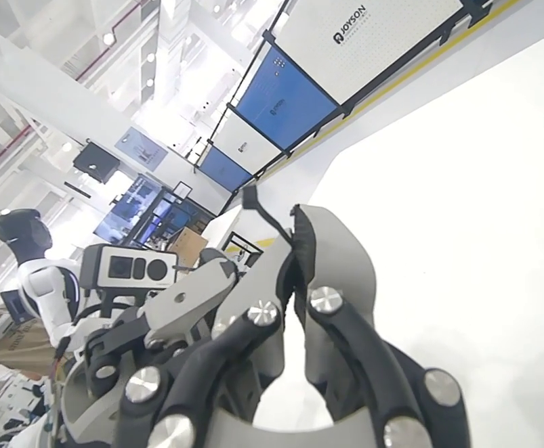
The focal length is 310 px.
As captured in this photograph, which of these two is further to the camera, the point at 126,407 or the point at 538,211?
the point at 538,211

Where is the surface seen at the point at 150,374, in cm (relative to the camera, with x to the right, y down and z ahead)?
(-2.9, 3.7, 7.9)

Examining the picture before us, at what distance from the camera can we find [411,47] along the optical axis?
2.32m

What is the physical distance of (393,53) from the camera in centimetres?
243.3

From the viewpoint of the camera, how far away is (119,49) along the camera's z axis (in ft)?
16.19

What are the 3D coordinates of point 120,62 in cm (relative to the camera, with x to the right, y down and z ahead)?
(-223.3, -246.1, 504.5)

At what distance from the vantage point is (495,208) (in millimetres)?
243

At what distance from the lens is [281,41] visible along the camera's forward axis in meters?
2.94

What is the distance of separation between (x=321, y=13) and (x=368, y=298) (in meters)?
3.04

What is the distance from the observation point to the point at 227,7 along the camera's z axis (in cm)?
538.3

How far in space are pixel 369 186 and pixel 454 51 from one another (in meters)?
2.20

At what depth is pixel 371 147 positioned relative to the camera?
552 millimetres

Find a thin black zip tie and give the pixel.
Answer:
(263, 212)

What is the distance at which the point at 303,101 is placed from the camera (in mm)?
3411

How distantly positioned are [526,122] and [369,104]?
2.88 meters

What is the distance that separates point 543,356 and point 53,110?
481.7 centimetres

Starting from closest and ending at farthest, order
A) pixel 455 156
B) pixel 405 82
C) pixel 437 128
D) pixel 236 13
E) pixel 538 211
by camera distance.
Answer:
pixel 538 211 < pixel 455 156 < pixel 437 128 < pixel 405 82 < pixel 236 13

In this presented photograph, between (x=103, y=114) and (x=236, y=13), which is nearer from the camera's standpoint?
(x=103, y=114)
